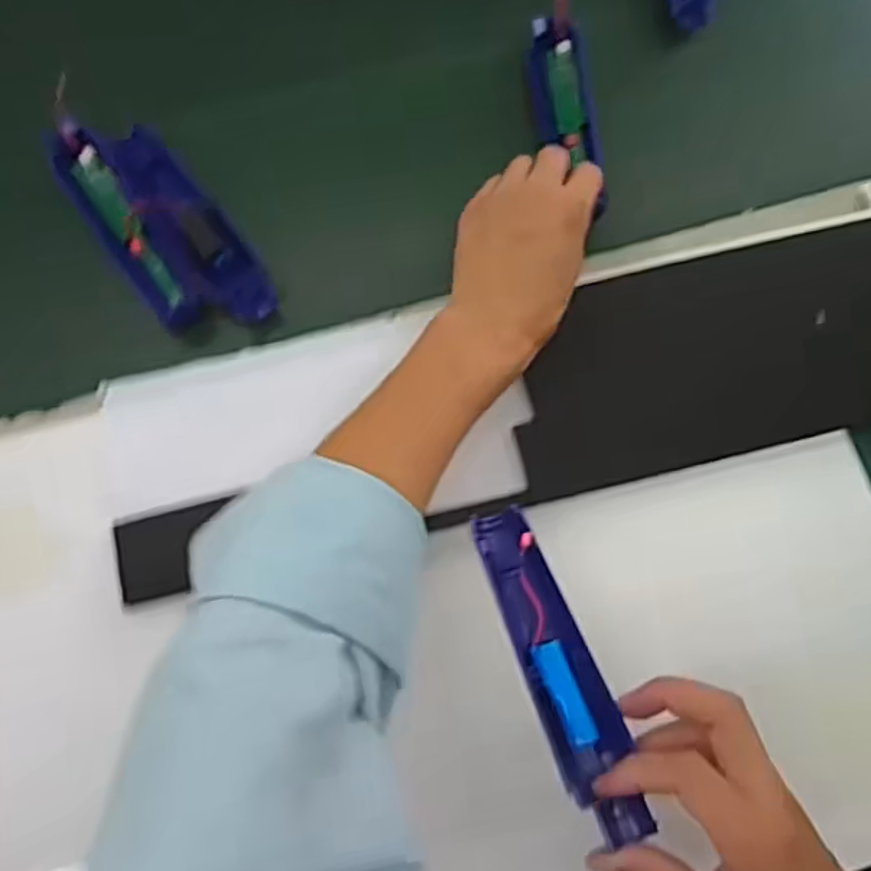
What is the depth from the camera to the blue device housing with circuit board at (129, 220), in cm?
53.3
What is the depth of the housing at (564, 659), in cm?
39.7
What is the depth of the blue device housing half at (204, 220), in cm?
52.9
